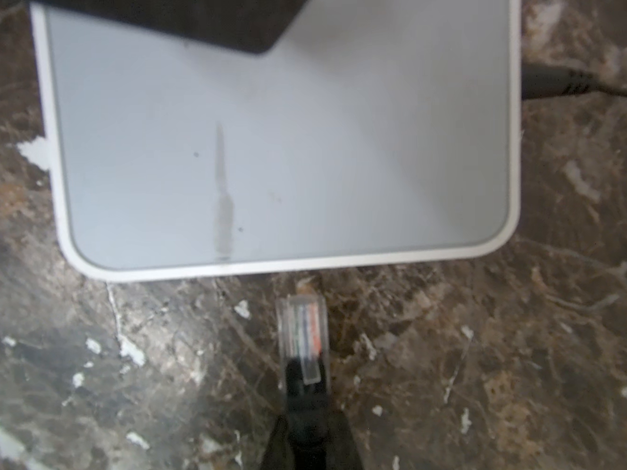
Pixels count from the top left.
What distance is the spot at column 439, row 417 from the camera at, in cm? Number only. 9.9
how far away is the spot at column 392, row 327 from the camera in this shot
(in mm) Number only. 97
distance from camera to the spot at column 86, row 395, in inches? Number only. 3.6
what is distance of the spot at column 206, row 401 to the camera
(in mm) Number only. 93
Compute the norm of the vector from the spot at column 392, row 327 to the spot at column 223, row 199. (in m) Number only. 0.061
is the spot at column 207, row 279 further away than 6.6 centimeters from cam Yep
